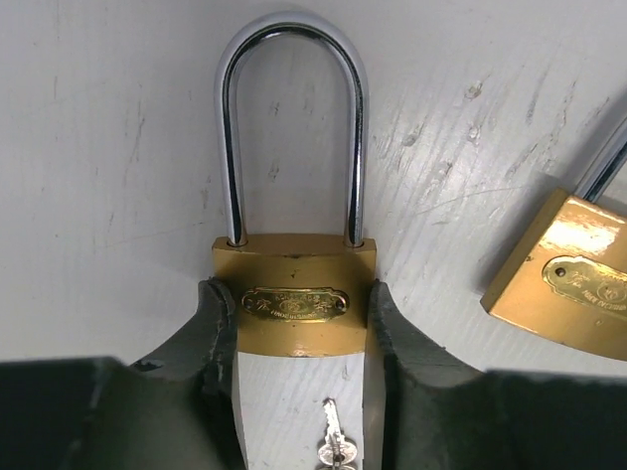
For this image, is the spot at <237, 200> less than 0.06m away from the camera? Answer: No
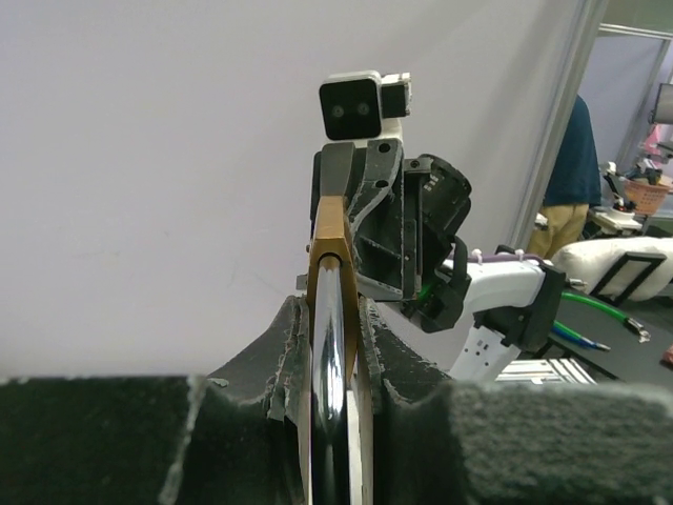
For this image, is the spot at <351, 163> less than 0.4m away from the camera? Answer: Yes
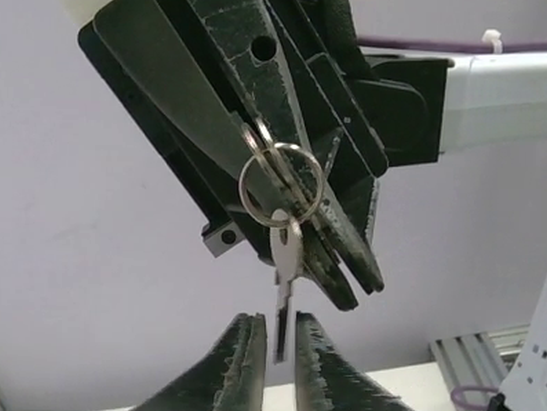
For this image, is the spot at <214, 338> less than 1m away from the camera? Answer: Yes
